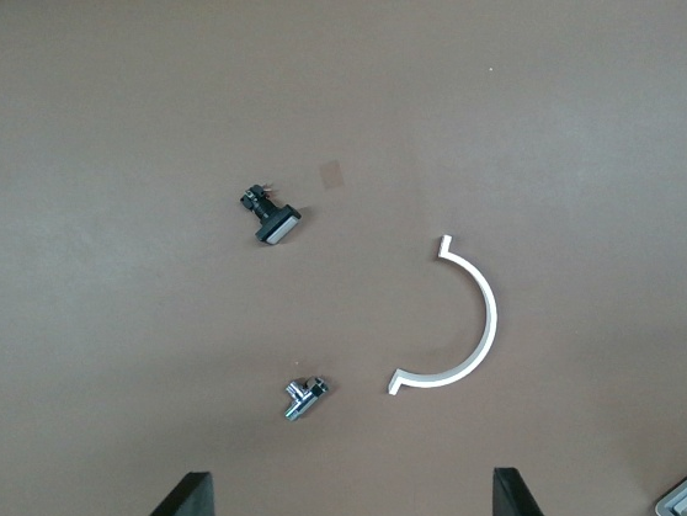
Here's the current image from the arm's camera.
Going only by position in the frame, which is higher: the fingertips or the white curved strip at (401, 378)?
the white curved strip at (401, 378)
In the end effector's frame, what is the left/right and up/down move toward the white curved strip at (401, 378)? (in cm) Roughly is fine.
right: 3 cm, down: 6 cm
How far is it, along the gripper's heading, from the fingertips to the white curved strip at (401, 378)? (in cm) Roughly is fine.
approximately 38 cm
